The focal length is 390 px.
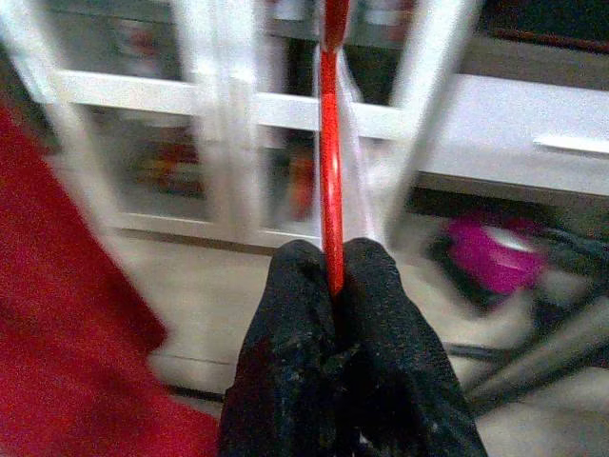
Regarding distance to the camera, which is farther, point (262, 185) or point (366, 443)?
point (262, 185)

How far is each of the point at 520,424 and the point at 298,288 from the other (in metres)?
0.982

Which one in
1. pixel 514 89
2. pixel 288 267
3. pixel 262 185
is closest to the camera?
pixel 288 267

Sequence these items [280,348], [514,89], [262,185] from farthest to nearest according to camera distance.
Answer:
[262,185] > [514,89] > [280,348]

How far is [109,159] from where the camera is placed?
35.32 inches

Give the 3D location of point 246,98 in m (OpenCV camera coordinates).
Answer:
(-0.103, -0.224, 0.686)

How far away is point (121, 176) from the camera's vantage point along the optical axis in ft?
3.136

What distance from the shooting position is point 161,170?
3.080 feet

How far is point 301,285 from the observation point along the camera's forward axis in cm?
7.4

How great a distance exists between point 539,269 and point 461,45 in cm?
57.0

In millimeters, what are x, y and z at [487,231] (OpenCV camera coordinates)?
(450, 19, 946)

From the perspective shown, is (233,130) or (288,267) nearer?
(288,267)

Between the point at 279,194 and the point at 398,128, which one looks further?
the point at 279,194

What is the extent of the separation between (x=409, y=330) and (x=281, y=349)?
0.071ft

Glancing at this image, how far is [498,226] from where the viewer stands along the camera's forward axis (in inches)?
37.91

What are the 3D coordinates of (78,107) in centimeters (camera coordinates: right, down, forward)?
(-46.0, -23.8, 78.0)

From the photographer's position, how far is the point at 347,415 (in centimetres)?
6.3

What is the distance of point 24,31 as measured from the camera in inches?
26.09

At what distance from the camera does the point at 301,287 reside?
0.073 meters

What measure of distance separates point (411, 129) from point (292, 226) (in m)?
0.437

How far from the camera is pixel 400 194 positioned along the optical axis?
0.851 m

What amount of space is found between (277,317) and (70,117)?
35.40 inches

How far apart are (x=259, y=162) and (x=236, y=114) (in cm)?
12.0
